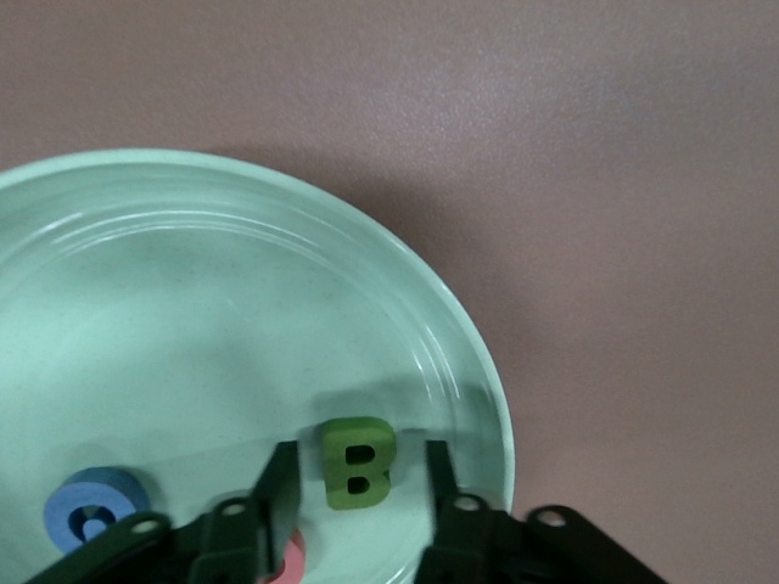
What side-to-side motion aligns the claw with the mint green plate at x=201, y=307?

left by 5 cm

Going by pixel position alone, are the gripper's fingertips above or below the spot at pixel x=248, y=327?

below

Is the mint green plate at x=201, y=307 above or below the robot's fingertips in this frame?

above

